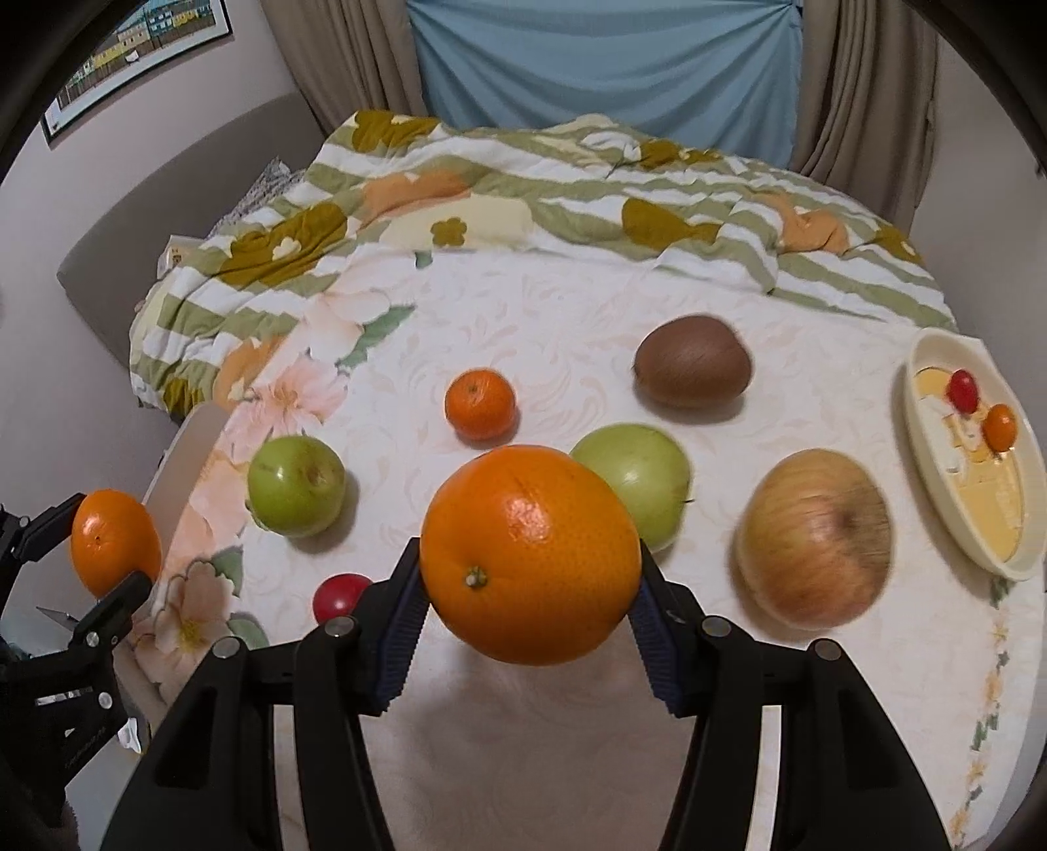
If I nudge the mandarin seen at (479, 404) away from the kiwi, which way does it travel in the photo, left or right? left
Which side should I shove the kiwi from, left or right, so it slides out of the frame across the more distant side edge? right
